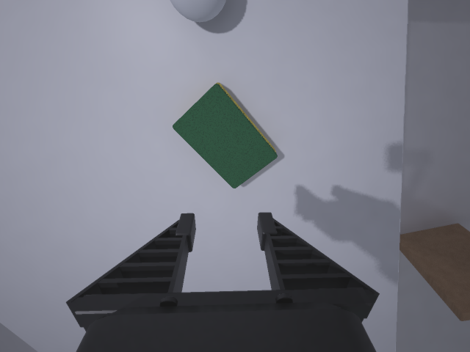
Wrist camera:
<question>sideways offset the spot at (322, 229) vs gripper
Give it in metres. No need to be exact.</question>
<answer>Approximately 0.15 m right.</answer>
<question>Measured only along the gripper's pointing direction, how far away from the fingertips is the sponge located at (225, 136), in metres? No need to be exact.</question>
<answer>I'd say 0.16 m.</answer>
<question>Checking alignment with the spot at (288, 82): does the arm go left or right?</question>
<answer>Should be right.</answer>
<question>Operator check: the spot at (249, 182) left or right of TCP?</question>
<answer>Right, as far as I can tell.</answer>
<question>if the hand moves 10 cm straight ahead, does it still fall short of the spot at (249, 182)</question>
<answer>Yes.</answer>
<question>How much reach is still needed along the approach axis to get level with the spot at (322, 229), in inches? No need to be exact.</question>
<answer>Something like 7 in.</answer>
